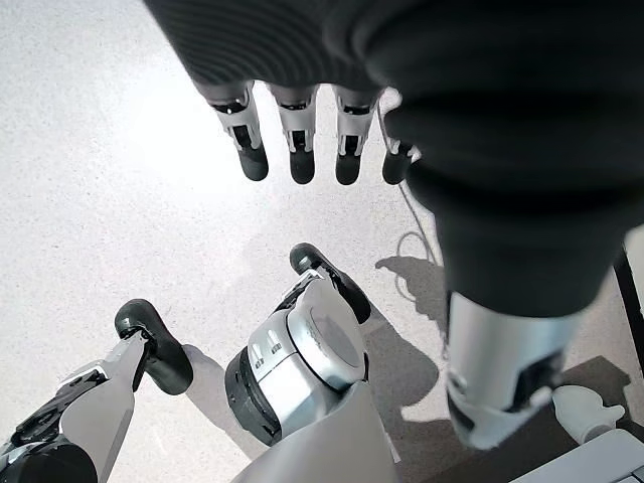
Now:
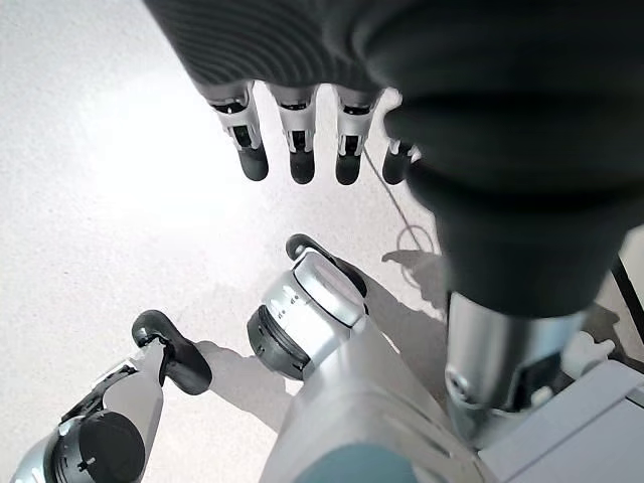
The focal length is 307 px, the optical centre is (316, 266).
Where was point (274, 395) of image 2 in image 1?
hidden
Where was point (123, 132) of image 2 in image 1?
[137, 107]
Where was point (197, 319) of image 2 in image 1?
[186, 316]
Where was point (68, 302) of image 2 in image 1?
[55, 277]
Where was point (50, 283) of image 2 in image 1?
[39, 255]
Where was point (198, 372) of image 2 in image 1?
[179, 372]
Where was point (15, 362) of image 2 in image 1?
out of view
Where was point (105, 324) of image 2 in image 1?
[89, 306]
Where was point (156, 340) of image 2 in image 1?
[138, 334]
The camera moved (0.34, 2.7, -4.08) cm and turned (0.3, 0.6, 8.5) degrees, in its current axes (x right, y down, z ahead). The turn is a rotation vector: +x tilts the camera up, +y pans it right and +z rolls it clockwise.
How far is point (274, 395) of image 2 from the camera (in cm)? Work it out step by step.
Same point in image 1: hidden, so can't triangulate
Depth by eye ≈ 66.4 cm
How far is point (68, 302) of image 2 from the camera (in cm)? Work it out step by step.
Same point in image 1: (55, 277)
Lens distortion: too large to triangulate
Depth by eye ≈ 64.7 cm
